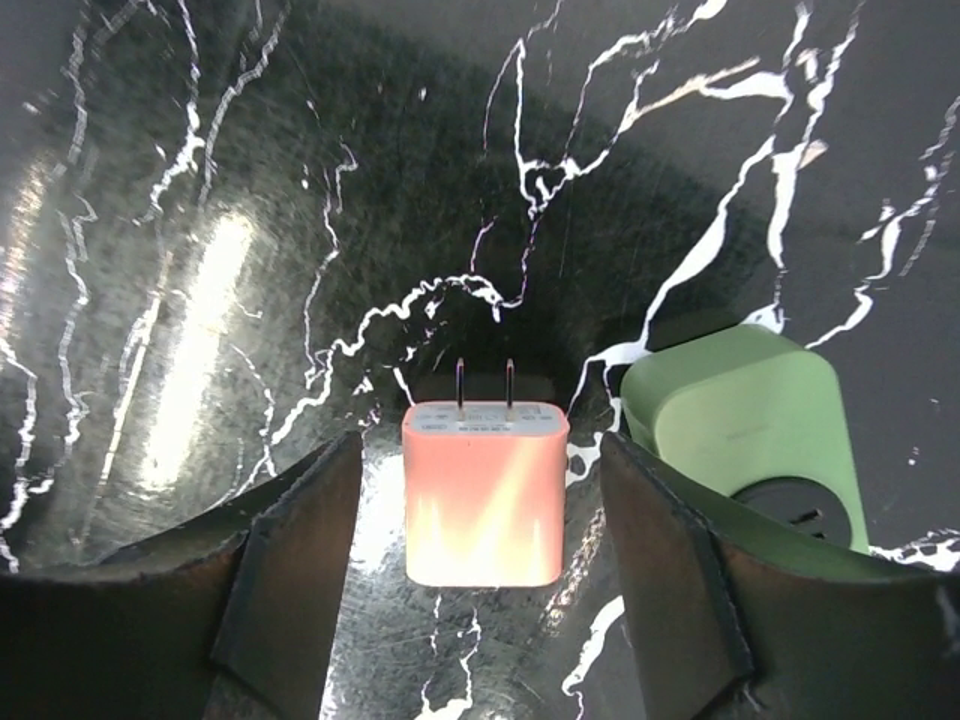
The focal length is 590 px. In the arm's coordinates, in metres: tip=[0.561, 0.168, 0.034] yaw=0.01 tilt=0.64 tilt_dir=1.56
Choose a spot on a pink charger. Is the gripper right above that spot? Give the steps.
Pink charger: pixel (485, 464)
Going straight down, the gripper lands at: (478, 442)
Error right in the picture ≈ 0.002 m
Error up in the picture ≈ -0.002 m
Picture right, in the arm's axes = (cos(yaw), sin(yaw)) = (cos(0.01), sin(0.01)) = (1.000, 0.010)
Picture up, in the arm's axes = (-sin(yaw), cos(yaw)) = (-0.010, 1.000)
Move = error right * picture right + error up * picture up = 0.002 * (1.000, 0.010) + (-0.002) * (-0.010, 1.000) = (0.002, -0.002) m
Goal = tip + move = (0.561, 0.168) + (0.002, -0.002) = (0.563, 0.166) m
Length of the move = sqrt(0.002^2 + (-0.002)^2) = 0.003 m
Lined up (within 0.02 m)? 0.003 < 0.02, so yes
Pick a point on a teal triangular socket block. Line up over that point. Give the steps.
Teal triangular socket block: pixel (738, 405)
Going straight down, the gripper lands at: (478, 442)
Error right in the picture ≈ 0.061 m
Error up in the picture ≈ 0.012 m
Picture right, in the arm's axes = (cos(yaw), sin(yaw)) = (cos(0.01), sin(0.01)) = (1.000, 0.010)
Picture up, in the arm's axes = (-sin(yaw), cos(yaw)) = (-0.010, 1.000)
Move = error right * picture right + error up * picture up = 0.061 * (1.000, 0.010) + 0.012 * (-0.010, 1.000) = (0.061, 0.013) m
Goal = tip + move = (0.561, 0.168) + (0.061, 0.013) = (0.622, 0.181) m
Length of the move = sqrt(0.061^2 + 0.013^2) = 0.062 m
Lined up before moving (within 0.02 m)? 0.062 >= 0.02, so no
